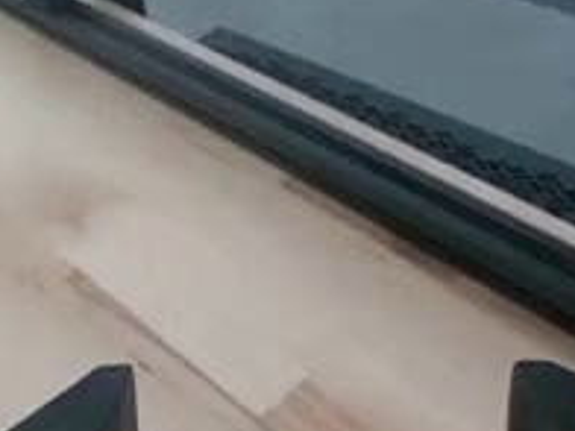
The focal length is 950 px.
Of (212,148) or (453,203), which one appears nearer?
(453,203)

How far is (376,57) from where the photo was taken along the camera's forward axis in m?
2.009

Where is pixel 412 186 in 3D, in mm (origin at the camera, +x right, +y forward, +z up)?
(48, 375, 11)

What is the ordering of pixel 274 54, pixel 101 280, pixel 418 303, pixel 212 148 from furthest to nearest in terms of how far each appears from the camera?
pixel 274 54
pixel 212 148
pixel 101 280
pixel 418 303

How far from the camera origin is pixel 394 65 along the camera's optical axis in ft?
6.503

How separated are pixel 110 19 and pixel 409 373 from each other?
274mm

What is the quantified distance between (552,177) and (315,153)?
1.480 feet

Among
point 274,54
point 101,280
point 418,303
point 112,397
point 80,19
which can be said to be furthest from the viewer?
point 274,54

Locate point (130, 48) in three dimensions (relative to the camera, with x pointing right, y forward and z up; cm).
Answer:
(-8.2, 49.1, 8.6)

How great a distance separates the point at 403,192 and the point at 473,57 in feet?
5.426

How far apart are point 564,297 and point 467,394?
0.158 feet

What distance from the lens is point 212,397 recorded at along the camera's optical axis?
329mm

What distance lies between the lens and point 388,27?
2090 millimetres

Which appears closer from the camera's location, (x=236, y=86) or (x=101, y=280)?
(x=101, y=280)

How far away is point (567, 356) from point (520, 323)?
20mm

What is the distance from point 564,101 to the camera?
1820mm

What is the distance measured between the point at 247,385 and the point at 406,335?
0.192 feet

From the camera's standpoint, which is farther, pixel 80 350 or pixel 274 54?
pixel 274 54

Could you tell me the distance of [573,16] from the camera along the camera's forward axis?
6.672ft

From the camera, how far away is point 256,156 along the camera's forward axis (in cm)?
42.6

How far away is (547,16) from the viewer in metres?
2.047

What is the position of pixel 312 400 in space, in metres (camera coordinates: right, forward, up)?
(0.008, 0.322, -0.063)

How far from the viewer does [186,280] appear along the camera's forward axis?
373 mm
